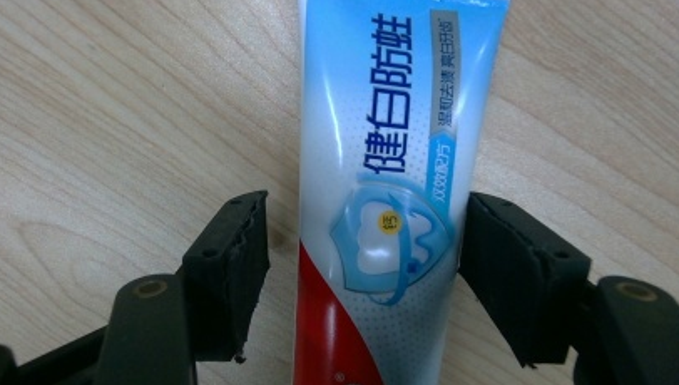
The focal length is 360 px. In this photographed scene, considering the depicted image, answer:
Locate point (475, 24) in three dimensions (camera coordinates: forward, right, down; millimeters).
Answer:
(97, 36, -45)

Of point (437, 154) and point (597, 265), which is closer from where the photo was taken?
point (437, 154)

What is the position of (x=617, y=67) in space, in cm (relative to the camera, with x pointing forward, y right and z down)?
(10.7, 8.2, -3.7)

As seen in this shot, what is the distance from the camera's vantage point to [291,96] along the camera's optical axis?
10.8 cm

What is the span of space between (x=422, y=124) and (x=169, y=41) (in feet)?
0.253

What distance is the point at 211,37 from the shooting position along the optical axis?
106 mm

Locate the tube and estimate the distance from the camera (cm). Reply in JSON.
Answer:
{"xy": [390, 161], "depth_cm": 8.8}

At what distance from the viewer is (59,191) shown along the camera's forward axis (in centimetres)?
11.0

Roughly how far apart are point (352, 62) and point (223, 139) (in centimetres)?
4.6

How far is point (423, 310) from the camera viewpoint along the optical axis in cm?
9.0

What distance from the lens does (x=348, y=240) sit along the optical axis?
87 millimetres

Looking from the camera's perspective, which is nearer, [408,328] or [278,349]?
[408,328]

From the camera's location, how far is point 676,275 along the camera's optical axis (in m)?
0.115

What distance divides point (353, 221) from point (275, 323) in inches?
2.01

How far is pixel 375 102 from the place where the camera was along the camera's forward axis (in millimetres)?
89

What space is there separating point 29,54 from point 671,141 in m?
0.193

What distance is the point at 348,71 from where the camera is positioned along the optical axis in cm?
8.9

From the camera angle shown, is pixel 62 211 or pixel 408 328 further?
pixel 62 211
